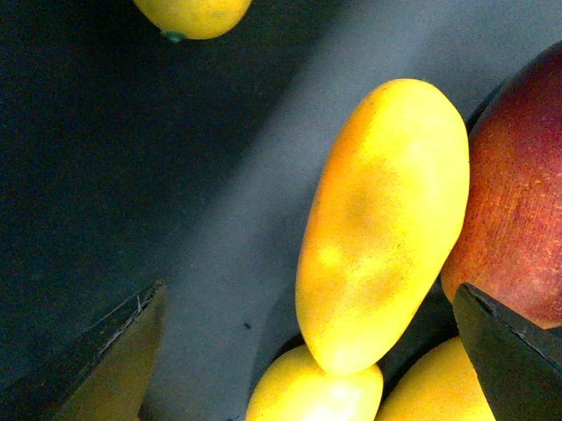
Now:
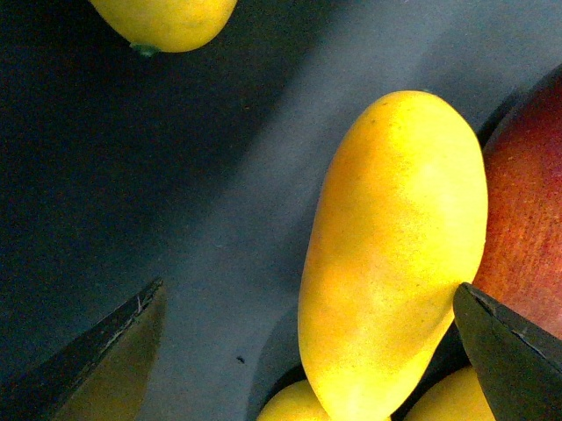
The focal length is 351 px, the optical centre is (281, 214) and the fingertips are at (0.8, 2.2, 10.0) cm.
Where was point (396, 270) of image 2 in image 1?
[381, 232]
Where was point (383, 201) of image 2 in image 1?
[373, 172]
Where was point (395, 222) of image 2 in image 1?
[383, 190]
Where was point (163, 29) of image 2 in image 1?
[190, 17]
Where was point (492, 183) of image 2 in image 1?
[475, 160]
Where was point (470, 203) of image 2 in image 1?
[452, 175]
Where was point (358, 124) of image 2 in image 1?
[358, 108]
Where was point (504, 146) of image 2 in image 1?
[486, 127]
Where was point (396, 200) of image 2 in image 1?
[385, 171]
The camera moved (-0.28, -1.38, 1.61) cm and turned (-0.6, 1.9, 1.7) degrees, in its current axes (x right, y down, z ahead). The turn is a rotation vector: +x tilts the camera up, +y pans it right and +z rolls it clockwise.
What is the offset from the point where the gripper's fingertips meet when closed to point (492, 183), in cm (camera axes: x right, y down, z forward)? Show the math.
Match in image 1: (475, 160)
Lens distortion: small
Without the rotation = (475, 160) rotated by (0.6, -1.9, -1.7) degrees = (459, 152)
Parallax in x = 459 - 492 = -33 px
Pixels from centre = 459 - 281 = 178 px
Depth = (focal length * move right - pixels from centre * move ahead) / parallax = (351 * (-0.28) - 178 * 1.61) / (-33) = (-98.28 - 286.58) / (-33) = -384.86 / (-33) = 11.7 cm
Right of the camera = (x - centre x) * depth / focal length = (492 - 281) * 11.7 / 351 = 7.0 cm
Down from the camera = (y - centre y) * depth / focal length = (183 - 214) * 11.7 / 351 = -1.0 cm
Offset = (right, down, depth) - fingertips = (7.0, -1.0, 11.7) - (0.8, 2.2, 10.0) = (6.2, -3.2, 1.7) cm
Between the fingers? no
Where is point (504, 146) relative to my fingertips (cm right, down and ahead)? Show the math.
Match in image 1: (486, 127)
Lens distortion: small
Without the rotation = (486, 127) rotated by (0.6, -1.9, -1.7) degrees = (469, 119)
Parallax in x = 469 - 504 = -35 px
Pixels from centre = 469 - 281 = 188 px
Depth = (focal length * move right - pixels from centre * move ahead) / parallax = (351 * (-0.28) - 188 * 1.61) / (-35) = (-98.28 - 302.68) / (-35) = -400.96 / (-35) = 11.5 cm
Right of the camera = (x - centre x) * depth / focal length = (504 - 281) * 11.5 / 351 = 7.3 cm
Down from the camera = (y - centre y) * depth / focal length = (146 - 214) * 11.5 / 351 = -2.2 cm
Offset = (right, down, depth) - fingertips = (7.3, -2.2, 11.5) - (0.8, 2.2, 10.0) = (6.5, -4.4, 1.5) cm
Between the fingers? no
